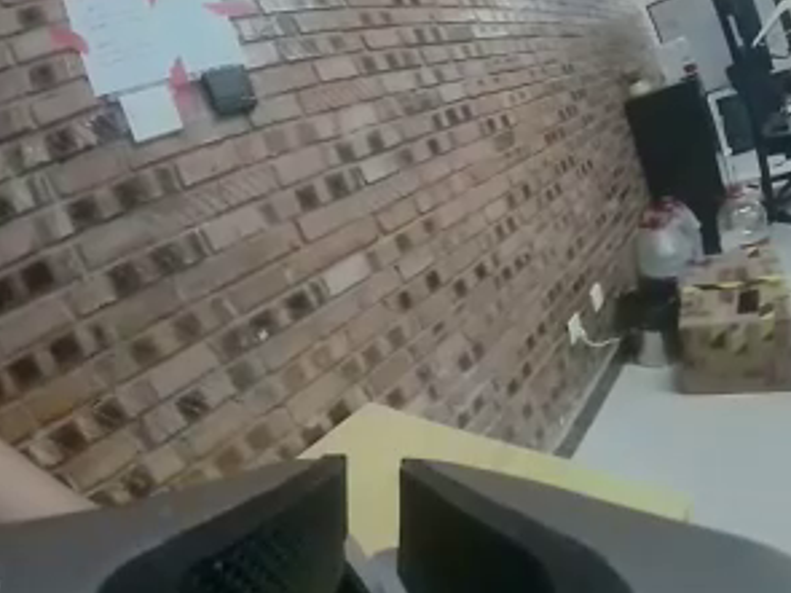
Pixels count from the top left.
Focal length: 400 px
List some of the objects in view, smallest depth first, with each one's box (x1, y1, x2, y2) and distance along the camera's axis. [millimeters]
1. white paper sheet: [121, 83, 182, 142], 630 mm
2. clear plastic bag: [719, 185, 770, 252], 1584 mm
3. clear plastic bag: [638, 199, 703, 279], 1636 mm
4. black cabinet: [625, 78, 727, 255], 1840 mm

